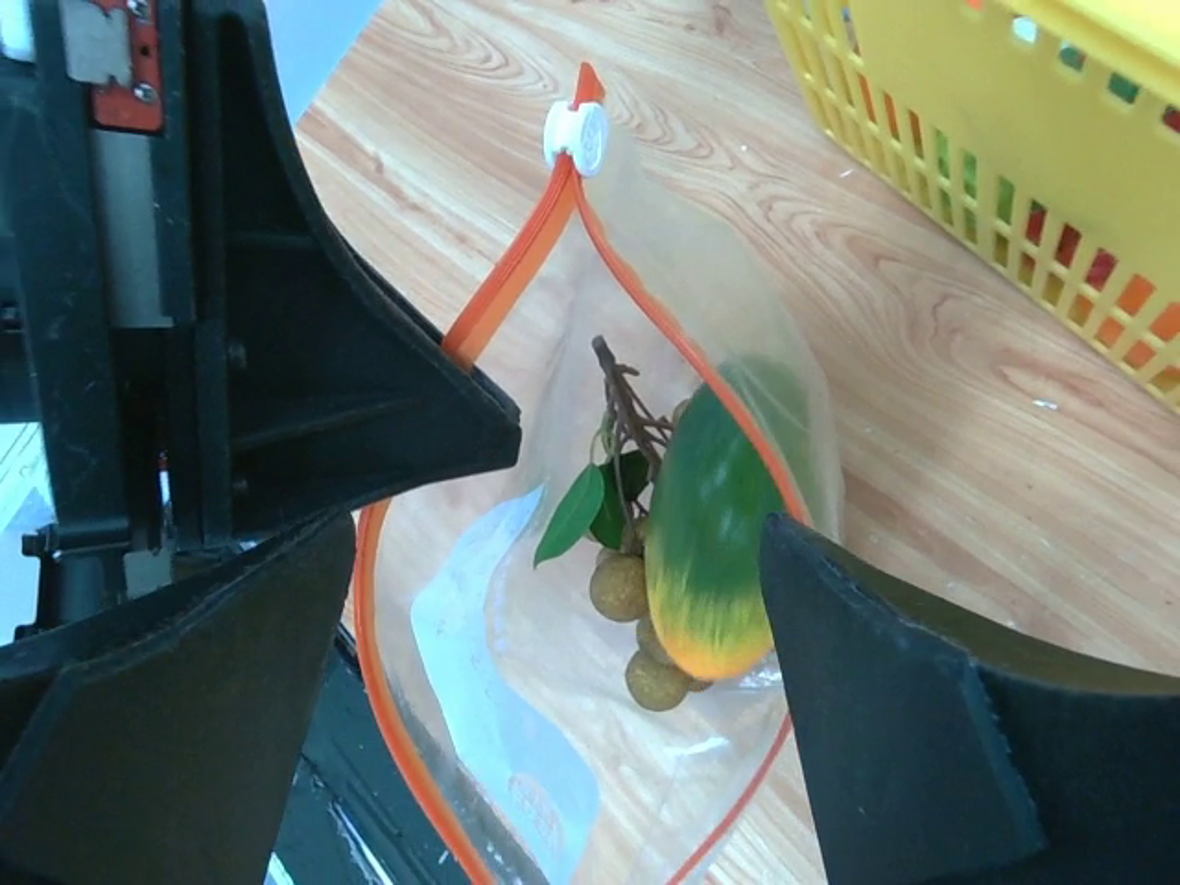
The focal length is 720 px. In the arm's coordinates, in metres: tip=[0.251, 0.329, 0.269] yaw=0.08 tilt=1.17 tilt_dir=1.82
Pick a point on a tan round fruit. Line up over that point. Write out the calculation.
Tan round fruit: at (620, 581)
Where the gripper would land: (677, 572)
Offset right in the picture ≈ -0.031 m
Offset up in the picture ≈ 0.000 m
Picture right, in the arm's axes = (cos(yaw), sin(yaw)) = (cos(0.08), sin(0.08)) = (0.997, 0.080)
Picture up, in the arm's axes = (-sin(yaw), cos(yaw)) = (-0.080, 0.997)
Move = offset right * picture right + offset up * picture up = -0.031 * (0.997, 0.080) + 0.000 * (-0.080, 0.997) = (-0.031, -0.002) m
Target = tip + move = (0.251, 0.329) + (-0.031, -0.002) = (0.220, 0.327) m
Distance to move = sqrt((-0.031)^2 + (-0.002)^2) = 0.031 m
Lined up already (within 0.02 m)? 0.031 >= 0.02, so no
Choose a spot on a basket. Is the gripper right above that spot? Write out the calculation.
Basket: at (1022, 124)
Where the gripper would land: (677, 572)
Offset right in the picture ≈ 0.123 m
Offset up in the picture ≈ 0.140 m
Picture right, in the arm's axes = (cos(yaw), sin(yaw)) = (cos(0.08), sin(0.08)) = (0.997, 0.080)
Picture up, in the arm's axes = (-sin(yaw), cos(yaw)) = (-0.080, 0.997)
Move = offset right * picture right + offset up * picture up = 0.123 * (0.997, 0.080) + 0.140 * (-0.080, 0.997) = (0.111, 0.149) m
Target = tip + move = (0.251, 0.329) + (0.111, 0.149) = (0.362, 0.478) m
Distance to move = sqrt(0.111^2 + 0.149^2) = 0.186 m
Lined up (within 0.02 m)? 0.186 >= 0.02, so no
